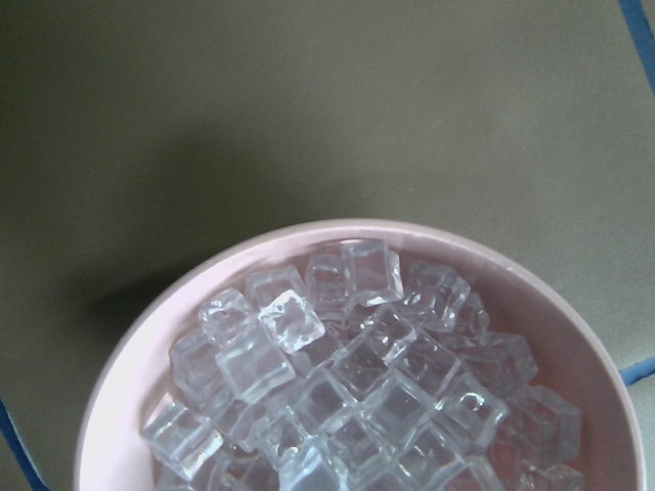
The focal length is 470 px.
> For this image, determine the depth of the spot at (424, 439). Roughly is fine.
About 20 cm from the camera.
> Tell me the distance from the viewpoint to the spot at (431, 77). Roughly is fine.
Looks like 25 cm.
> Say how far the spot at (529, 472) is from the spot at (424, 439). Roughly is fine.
Close to 5 cm.
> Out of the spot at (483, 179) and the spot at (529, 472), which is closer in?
That would be the spot at (529, 472).
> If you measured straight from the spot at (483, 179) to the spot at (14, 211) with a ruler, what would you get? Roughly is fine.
25 cm or so.
